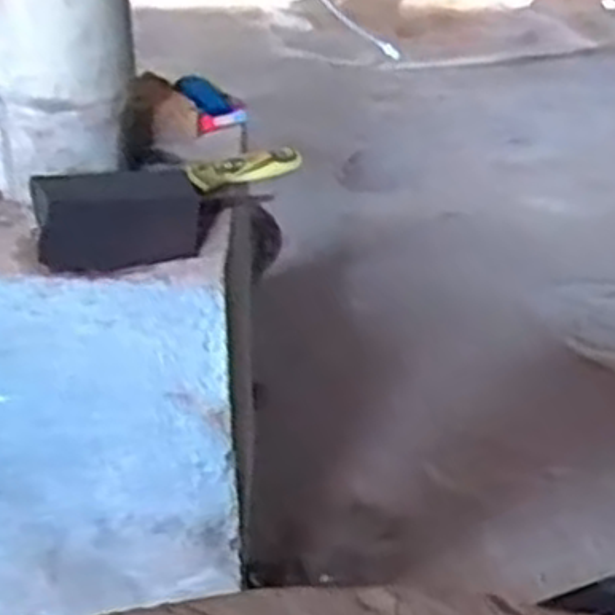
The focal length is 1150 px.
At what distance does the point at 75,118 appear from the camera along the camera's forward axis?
0.90 meters

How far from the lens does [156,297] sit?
34.14 inches

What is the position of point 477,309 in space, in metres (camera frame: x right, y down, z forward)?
(0.236, 0.003, 1.622)

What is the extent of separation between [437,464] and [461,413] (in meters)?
0.10

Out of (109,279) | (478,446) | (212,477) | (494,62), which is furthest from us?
(494,62)

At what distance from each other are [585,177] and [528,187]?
102 millimetres

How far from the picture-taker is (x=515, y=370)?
1530 millimetres

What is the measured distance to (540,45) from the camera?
259.3 centimetres

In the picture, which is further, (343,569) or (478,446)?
(478,446)

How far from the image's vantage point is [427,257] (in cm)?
174.5

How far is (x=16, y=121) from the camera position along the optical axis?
873 mm

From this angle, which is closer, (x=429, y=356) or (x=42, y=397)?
(x=42, y=397)

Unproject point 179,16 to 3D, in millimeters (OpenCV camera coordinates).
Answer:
(-291, -660, 2588)

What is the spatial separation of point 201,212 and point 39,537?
0.32 meters

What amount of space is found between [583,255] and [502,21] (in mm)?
1135

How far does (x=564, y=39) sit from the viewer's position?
263.8 cm

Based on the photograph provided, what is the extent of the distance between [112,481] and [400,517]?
42.9 centimetres

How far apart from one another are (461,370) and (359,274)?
0.800ft

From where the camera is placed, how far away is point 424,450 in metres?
1.39

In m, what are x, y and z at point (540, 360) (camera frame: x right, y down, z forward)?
(0.310, 0.071, 1.556)

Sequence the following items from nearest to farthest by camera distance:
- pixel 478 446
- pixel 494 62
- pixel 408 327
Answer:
pixel 478 446 → pixel 408 327 → pixel 494 62

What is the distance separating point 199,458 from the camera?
0.95 metres
